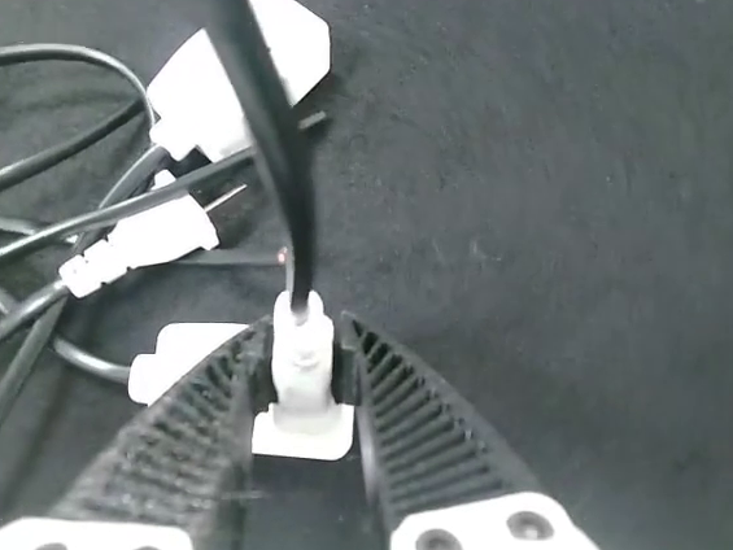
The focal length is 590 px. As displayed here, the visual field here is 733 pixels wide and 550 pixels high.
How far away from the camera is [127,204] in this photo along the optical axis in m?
0.146

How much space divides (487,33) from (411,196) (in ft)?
0.186

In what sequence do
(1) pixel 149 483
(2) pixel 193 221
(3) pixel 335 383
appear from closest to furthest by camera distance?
1. (1) pixel 149 483
2. (3) pixel 335 383
3. (2) pixel 193 221

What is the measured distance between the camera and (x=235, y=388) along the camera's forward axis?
0.099 metres

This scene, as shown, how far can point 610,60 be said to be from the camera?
0.172 meters

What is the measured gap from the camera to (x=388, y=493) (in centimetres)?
8.5

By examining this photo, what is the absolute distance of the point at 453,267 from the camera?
0.158 m

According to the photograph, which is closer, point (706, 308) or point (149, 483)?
point (149, 483)

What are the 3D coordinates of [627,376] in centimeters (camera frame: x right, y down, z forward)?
(6.5, 2.5, 15.0)

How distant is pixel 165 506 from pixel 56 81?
5.91 inches

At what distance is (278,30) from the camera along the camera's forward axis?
159 mm

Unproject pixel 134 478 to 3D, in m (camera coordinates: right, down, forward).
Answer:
(-0.031, 0.027, 0.079)

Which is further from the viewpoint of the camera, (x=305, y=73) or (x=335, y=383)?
(x=305, y=73)

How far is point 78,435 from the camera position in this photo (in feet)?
0.490

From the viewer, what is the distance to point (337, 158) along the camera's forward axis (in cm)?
16.7

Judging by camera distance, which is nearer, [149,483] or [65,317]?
[149,483]

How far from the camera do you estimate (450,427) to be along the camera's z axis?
0.320 feet

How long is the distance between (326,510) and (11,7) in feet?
0.591

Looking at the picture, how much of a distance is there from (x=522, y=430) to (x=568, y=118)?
87 millimetres

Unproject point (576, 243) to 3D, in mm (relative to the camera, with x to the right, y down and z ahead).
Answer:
(56, -9, 159)

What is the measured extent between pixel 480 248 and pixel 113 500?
111 mm

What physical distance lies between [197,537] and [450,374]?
0.297 feet

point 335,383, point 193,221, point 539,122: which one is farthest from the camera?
point 539,122
